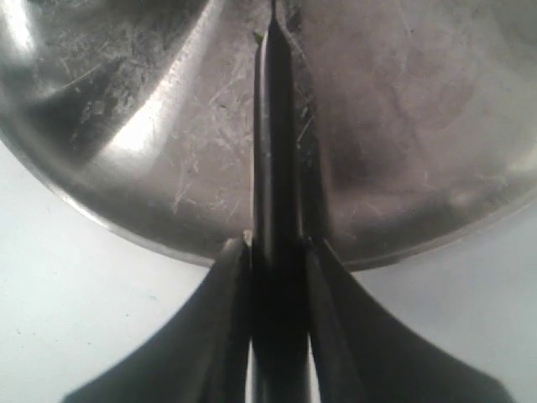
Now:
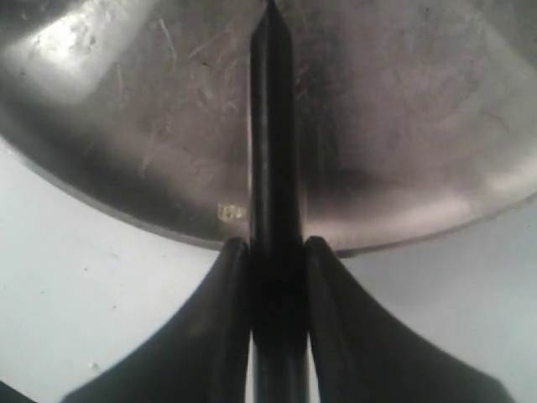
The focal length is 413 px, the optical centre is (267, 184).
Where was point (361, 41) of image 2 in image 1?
[357, 66]
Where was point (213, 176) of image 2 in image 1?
[238, 207]
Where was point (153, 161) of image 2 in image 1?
[183, 198]
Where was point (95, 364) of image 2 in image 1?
out of view
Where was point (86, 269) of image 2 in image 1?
[127, 314]
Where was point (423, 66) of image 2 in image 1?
[418, 79]
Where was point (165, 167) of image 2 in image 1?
[195, 203]
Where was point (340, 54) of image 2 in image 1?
[340, 81]
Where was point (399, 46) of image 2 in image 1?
[393, 65]
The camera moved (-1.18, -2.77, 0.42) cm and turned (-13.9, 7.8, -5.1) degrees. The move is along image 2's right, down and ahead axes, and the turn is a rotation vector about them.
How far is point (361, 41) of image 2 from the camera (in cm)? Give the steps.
In image 1: (357, 66)
Lens distortion: small
With the camera's turn undone = (357, 66) rotated by (13.9, -7.8, 5.1) degrees = (321, -41)
Parallax in y = -41 − 41 = -82 px
Pixels from centre = -41 − 184 = -225 px
Depth = (focal length × move down − pixels from centre × move ahead) ÷ parallax = (413 × (-2.77) − (-225) × 0.42) ÷ (-82) = (-1144.01 − (-94.5)) ÷ (-82) = -1049.51 ÷ (-82) = 12.8 cm
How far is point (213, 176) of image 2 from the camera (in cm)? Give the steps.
In image 1: (238, 207)
Lens distortion: small
With the camera's turn undone = (238, 207) rotated by (13.9, -7.8, 5.1) degrees = (182, 100)
Parallax in y = 100 − 176 = -76 px
Pixels from centre = 100 − 184 = -84 px
Depth = (focal length × move down − pixels from centre × move ahead) ÷ parallax = (413 × (-2.77) − (-84) × 0.42) ÷ (-76) = (-1144.01 − (-35.28)) ÷ (-76) = -1108.73 ÷ (-76) = 14.6 cm
